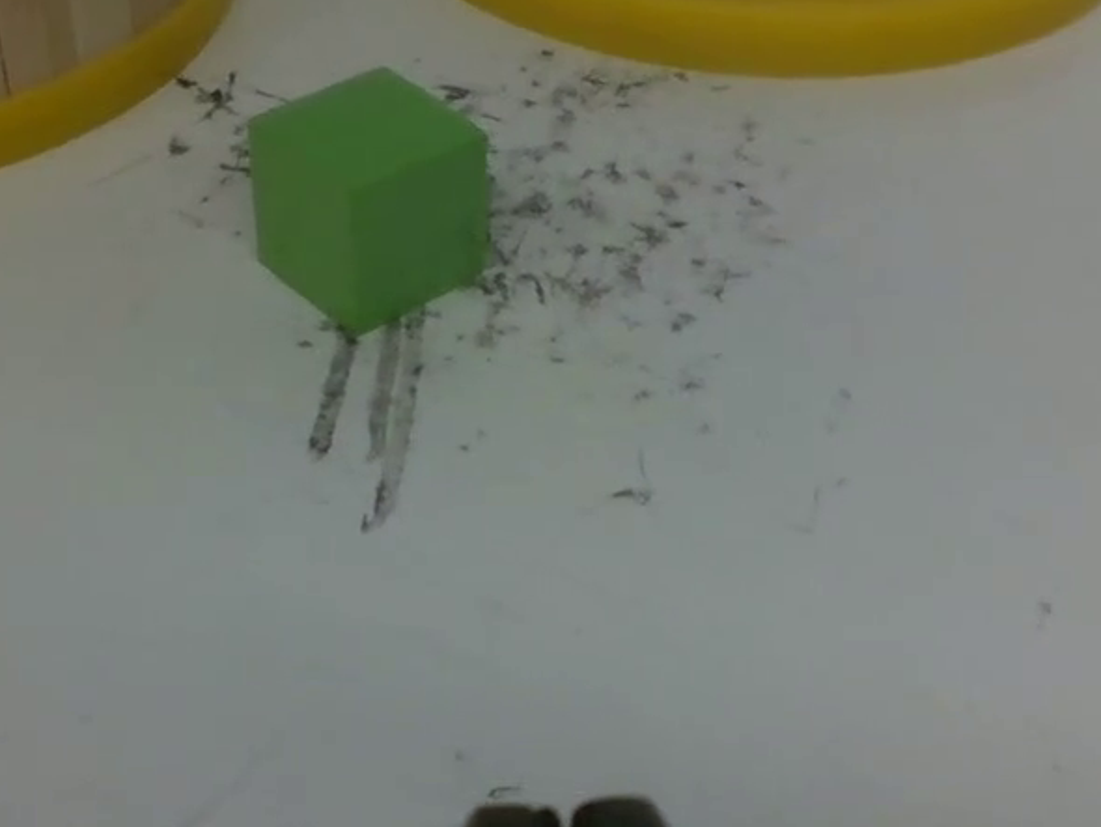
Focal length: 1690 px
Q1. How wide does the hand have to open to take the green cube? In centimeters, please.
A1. 5.1 centimetres

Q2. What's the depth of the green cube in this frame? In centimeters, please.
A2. 32.0 centimetres

